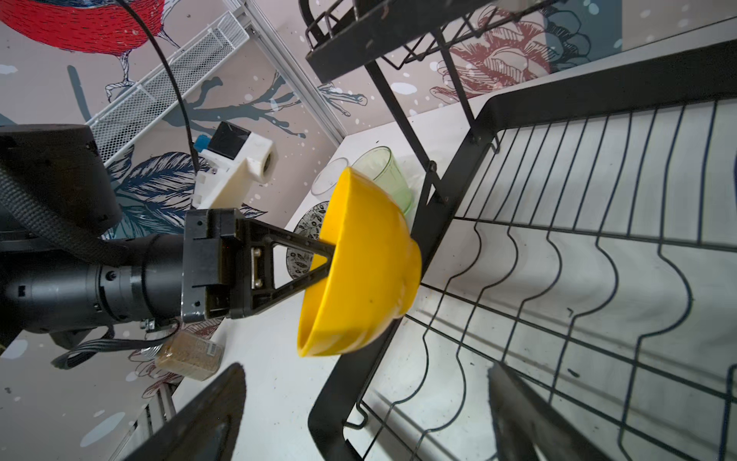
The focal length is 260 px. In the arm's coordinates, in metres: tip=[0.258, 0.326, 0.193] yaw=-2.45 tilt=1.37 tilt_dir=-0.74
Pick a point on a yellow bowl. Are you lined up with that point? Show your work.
Yellow bowl: at (367, 292)
Where the gripper would land, going straight down: (499, 454)
Gap right in the image ~ -0.004 m
Gap up in the image ~ 0.041 m
Image right, in the arm's axes = (cos(yaw), sin(yaw)) = (cos(-2.45), sin(-2.45)) = (-0.770, -0.638)
Image up, in the arm's axes = (-sin(yaw), cos(yaw)) = (0.638, -0.770)
Move = gap right * image right + gap up * image up = -0.004 * (-0.770, -0.638) + 0.041 * (0.638, -0.770) = (0.029, -0.029) m
New position = tip + move = (0.258, 0.326) + (0.029, -0.029) = (0.287, 0.297) m
Distance to move = sqrt(0.029**2 + (-0.029)**2) = 0.041 m
Lined up (within 0.02 m)? 0.041 >= 0.02, so no
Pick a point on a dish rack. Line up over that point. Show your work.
Dish rack: at (574, 228)
Where the gripper would land, going straight down: (499, 454)
Gap right in the image ~ 0.123 m
Gap up in the image ~ 0.130 m
Image right, in the arm's axes = (cos(yaw), sin(yaw)) = (cos(-2.45), sin(-2.45)) = (-0.770, -0.638)
Image up, in the arm's axes = (-sin(yaw), cos(yaw)) = (0.638, -0.770)
Move = gap right * image right + gap up * image up = 0.123 * (-0.770, -0.638) + 0.130 * (0.638, -0.770) = (-0.012, -0.179) m
New position = tip + move = (0.258, 0.326) + (-0.012, -0.179) = (0.246, 0.147) m
Distance to move = sqrt((-0.012)**2 + (-0.179)**2) = 0.179 m
Lined up before the move (within 0.02 m)? 0.179 >= 0.02, so no
